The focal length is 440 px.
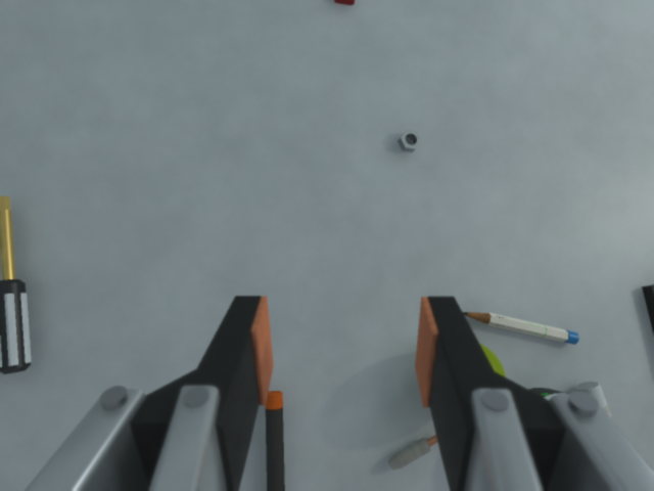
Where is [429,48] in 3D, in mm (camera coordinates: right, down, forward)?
(93, -178, 395)

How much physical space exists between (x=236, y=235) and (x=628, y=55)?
42.2 centimetres

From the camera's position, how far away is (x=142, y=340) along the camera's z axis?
1.040 feet

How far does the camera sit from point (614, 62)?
1.410 feet

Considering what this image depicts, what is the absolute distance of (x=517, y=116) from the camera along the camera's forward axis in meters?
0.401

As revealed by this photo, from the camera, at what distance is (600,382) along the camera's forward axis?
37.6cm

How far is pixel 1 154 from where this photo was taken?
319 mm

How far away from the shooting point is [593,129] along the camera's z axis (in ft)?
1.357

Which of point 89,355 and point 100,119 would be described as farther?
point 100,119

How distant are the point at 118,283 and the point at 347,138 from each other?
0.213m

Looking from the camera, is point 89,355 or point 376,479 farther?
point 376,479

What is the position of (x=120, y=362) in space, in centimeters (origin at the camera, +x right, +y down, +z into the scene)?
(-14.8, 8.3, 31.2)

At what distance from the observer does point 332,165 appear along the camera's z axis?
0.362 m

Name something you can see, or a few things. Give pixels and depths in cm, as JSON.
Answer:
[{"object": "plug", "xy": [412, 452], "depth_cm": 32.9}, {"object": "nut", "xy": [413, 137], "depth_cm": 37.5}, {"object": "marker", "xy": [275, 442], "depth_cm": 31.0}, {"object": "pencil", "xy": [525, 326], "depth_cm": 36.1}, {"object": "screwdriver", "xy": [11, 302], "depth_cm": 28.9}]

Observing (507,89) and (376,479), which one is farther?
(507,89)

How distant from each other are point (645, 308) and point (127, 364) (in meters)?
0.439

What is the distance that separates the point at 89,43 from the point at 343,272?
268 millimetres

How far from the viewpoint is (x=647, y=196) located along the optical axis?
0.413 m
